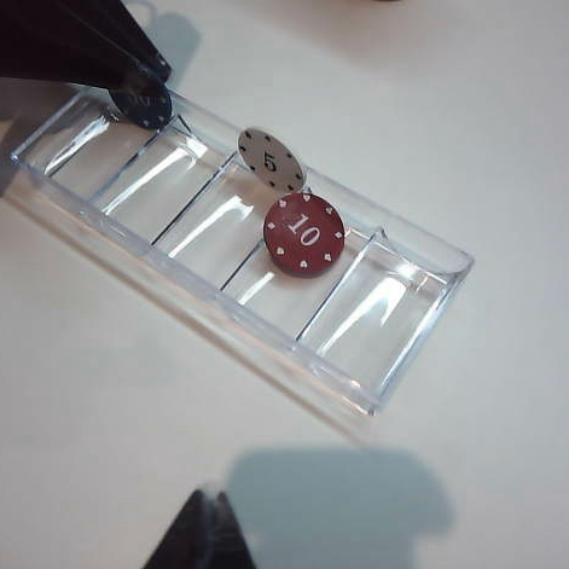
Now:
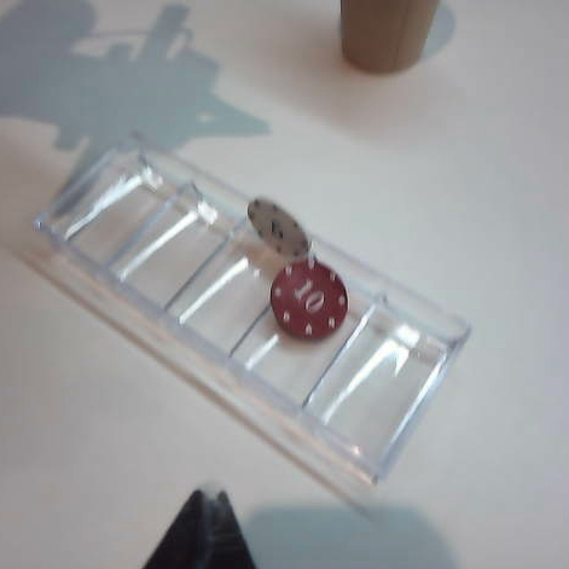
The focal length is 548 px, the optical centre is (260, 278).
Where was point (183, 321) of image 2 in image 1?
[172, 258]
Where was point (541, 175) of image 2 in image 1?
[546, 103]
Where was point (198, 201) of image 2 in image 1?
[186, 134]
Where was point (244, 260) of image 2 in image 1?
[235, 194]
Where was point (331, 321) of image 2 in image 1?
[327, 256]
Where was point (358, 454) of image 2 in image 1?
[354, 387]
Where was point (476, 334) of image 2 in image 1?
[477, 266]
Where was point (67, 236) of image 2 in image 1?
[47, 171]
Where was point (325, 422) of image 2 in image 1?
[320, 356]
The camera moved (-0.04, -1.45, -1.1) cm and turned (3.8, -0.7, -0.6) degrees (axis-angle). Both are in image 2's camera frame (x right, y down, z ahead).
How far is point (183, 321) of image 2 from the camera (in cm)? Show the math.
Same point in image 1: (172, 258)
Lens distortion: small
With the camera's turn undone = (172, 258) rotated by (-3.8, 0.7, 0.6) degrees = (179, 293)
Disparity in y = 293 − 321 = -28 px
Pixels from centre = 293 − 278 = 15 px
Depth = (focal length × move down − pixels from centre × move ahead) / disparity = (548 × (-1.45) − 15 × (-1.1)) / (-28) = (-794.6 − (-16.5)) / (-28) = -778.1 / (-28) = 27.8 cm
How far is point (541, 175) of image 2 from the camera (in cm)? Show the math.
Same point in image 1: (546, 103)
Lens distortion: small
With the camera's turn undone = (546, 103) rotated by (-3.8, 0.7, 0.6) degrees = (551, 144)
Disparity in y = 144 − 175 = -31 px
Pixels from centre = 144 − 278 = -134 px
Depth = (focal length × move down − pixels from centre × move ahead) / disparity = (548 × (-1.45) − (-134) × (-1.1)) / (-31) = (-794.6 − 147.4) / (-31) = -942 / (-31) = 30.4 cm
